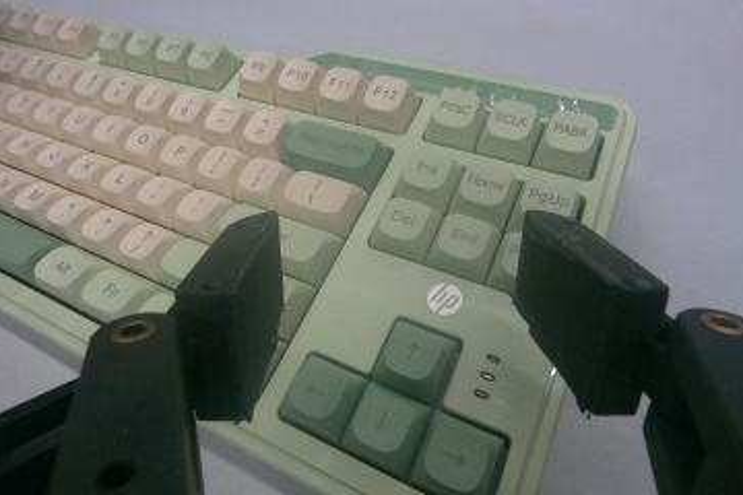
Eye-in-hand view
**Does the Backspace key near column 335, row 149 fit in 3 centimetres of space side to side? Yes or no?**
Yes.

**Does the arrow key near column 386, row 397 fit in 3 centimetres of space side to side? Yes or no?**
Yes.

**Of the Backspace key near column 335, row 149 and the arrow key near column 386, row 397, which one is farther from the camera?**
The Backspace key.

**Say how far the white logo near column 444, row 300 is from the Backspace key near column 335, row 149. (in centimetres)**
6.4 centimetres.

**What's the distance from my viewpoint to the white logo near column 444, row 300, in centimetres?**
12.7 centimetres.

